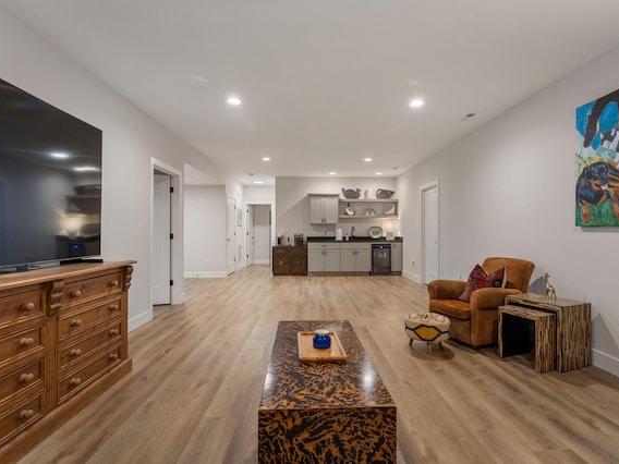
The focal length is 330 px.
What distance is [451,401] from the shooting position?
221 cm

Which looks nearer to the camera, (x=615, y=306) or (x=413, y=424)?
(x=413, y=424)

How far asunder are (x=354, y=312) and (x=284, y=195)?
488cm

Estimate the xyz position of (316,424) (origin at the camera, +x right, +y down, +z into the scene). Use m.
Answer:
(0.03, 0.82, 1.40)

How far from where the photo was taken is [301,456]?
1418 mm

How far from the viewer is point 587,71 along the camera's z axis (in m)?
2.80

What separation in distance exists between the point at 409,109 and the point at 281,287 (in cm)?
428

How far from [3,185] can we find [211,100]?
2196 mm

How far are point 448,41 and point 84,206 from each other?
3161 millimetres

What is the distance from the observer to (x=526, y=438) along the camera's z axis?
1790 mm

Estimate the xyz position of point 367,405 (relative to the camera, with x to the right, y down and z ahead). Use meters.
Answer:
(0.25, 0.75, 1.41)

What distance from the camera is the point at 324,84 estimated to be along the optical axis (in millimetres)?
3276

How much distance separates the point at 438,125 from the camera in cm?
454

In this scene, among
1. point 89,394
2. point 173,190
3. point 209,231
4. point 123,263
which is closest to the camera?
point 89,394

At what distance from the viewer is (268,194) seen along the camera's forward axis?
10752mm

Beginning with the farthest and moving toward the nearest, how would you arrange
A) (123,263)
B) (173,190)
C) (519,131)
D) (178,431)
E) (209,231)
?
(209,231)
(173,190)
(519,131)
(123,263)
(178,431)

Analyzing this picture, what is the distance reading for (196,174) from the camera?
264 inches

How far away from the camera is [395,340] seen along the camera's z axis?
346 centimetres

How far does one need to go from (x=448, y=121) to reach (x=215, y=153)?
13.4 feet

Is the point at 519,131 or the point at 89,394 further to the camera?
the point at 519,131

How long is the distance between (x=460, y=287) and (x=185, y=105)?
374 cm

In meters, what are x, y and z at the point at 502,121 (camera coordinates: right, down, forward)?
(2.42, -1.38, 4.04)

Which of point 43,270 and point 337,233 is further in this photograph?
point 337,233
